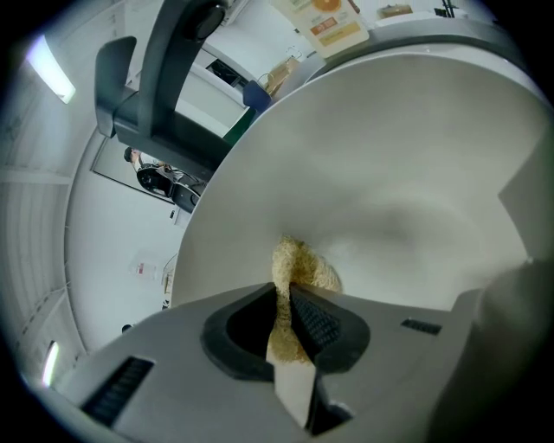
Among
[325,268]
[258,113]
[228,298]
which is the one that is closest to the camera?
[228,298]

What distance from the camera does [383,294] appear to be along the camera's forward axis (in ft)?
0.255

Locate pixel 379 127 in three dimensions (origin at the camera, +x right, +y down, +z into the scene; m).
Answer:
(0.080, -0.074, 0.076)

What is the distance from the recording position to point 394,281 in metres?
0.077

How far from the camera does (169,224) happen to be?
1.923 m

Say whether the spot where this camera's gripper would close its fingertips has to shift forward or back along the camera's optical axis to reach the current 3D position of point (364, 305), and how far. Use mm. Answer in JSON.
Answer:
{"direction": "back", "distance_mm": 53}

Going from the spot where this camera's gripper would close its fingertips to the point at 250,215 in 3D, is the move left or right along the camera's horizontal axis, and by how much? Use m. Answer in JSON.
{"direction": "left", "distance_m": 0.034}

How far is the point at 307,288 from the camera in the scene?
9.8cm

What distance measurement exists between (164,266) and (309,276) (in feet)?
9.268

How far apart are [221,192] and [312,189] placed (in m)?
0.079

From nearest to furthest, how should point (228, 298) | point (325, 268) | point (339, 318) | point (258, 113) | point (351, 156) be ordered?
point (339, 318) < point (228, 298) < point (351, 156) < point (325, 268) < point (258, 113)

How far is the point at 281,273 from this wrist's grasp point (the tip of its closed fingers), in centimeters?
0.8

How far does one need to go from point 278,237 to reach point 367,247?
0.080 metres

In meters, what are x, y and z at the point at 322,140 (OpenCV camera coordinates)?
(0.036, -0.066, 0.096)

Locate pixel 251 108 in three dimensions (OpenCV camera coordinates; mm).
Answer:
(-469, -1867, 1769)

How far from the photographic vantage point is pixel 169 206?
1.913 metres

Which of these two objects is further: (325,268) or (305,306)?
(325,268)

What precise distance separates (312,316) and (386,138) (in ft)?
0.471

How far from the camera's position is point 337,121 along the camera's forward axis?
84 mm

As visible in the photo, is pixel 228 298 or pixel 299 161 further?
pixel 299 161

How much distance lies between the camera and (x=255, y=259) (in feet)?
0.383

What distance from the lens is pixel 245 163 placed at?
102 mm

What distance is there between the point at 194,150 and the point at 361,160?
0.155 meters

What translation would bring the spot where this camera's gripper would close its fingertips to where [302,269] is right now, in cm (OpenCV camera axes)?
(1.4, -0.5, 1.2)

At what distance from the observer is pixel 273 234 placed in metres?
0.121

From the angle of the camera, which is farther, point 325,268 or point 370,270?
point 325,268

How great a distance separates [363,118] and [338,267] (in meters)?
0.134
